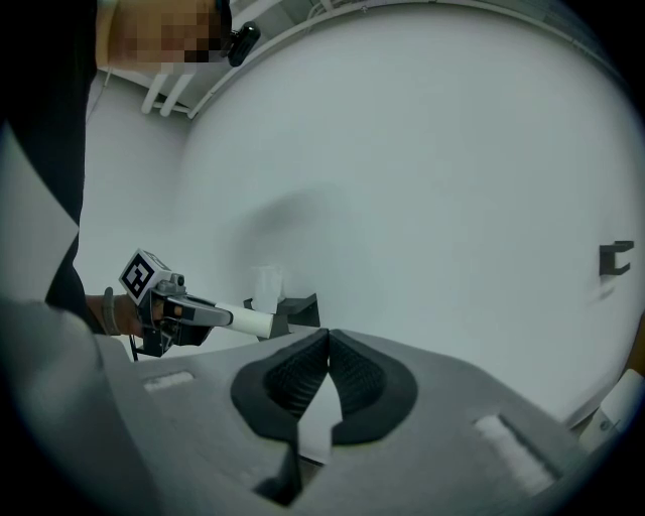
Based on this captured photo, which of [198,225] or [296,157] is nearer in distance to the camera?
[296,157]

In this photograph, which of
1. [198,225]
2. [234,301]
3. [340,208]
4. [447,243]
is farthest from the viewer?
[198,225]

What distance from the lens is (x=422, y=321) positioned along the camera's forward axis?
29.8 centimetres

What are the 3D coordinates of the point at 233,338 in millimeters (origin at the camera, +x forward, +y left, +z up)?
(589, 416, -390)

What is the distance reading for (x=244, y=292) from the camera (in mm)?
526

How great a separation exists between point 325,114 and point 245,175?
1.199 feet

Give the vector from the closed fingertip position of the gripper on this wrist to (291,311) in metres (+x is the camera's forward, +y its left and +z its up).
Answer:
(0.219, 0.065, -0.078)

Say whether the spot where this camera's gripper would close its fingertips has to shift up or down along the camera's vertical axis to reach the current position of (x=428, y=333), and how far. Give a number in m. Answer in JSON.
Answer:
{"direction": "down", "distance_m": 0.133}

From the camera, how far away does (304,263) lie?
417 millimetres

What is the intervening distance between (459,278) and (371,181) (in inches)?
11.84

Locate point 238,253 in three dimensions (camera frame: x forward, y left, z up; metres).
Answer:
(0.533, 0.323, 0.000)

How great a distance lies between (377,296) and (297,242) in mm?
255

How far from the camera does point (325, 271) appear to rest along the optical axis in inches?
15.47

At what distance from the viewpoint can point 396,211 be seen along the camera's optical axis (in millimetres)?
320

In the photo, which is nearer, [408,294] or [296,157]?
[408,294]

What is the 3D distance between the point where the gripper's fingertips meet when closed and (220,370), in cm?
7.1

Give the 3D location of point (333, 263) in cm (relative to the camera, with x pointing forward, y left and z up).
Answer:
(38.4, -2.4, -2.6)

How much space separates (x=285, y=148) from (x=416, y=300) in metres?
0.582

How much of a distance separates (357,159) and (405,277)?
0.313 m

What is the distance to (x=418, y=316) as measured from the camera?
0.991 feet

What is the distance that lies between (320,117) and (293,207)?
30.8cm

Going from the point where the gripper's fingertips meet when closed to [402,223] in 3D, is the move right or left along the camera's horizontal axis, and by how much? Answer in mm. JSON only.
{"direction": "right", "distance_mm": 184}

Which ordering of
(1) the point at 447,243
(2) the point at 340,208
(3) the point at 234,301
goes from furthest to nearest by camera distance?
(3) the point at 234,301 → (2) the point at 340,208 → (1) the point at 447,243

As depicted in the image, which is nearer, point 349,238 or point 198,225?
point 349,238

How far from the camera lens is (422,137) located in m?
0.280

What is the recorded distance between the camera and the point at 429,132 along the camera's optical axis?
0.271 m

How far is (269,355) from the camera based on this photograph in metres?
0.066
